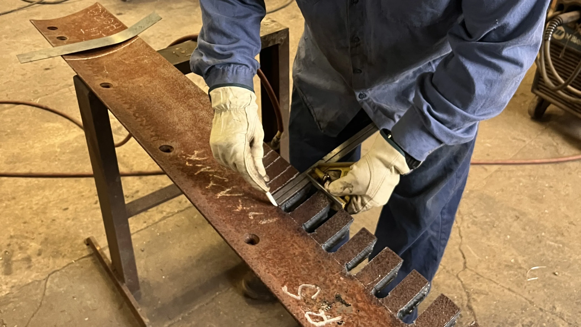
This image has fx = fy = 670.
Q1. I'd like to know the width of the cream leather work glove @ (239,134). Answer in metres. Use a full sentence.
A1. The cream leather work glove @ (239,134) has a width of 0.10 m.

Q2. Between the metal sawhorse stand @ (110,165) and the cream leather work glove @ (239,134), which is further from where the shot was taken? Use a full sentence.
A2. Comparing how far the cream leather work glove @ (239,134) and the metal sawhorse stand @ (110,165) are from the camera, the farther is the metal sawhorse stand.

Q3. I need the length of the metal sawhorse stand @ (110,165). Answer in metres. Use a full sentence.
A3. Measured along its longest side, the metal sawhorse stand @ (110,165) is about 0.74 m.

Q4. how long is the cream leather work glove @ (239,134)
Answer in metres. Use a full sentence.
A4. The real-world length of the cream leather work glove @ (239,134) comes to approximately 0.23 m.

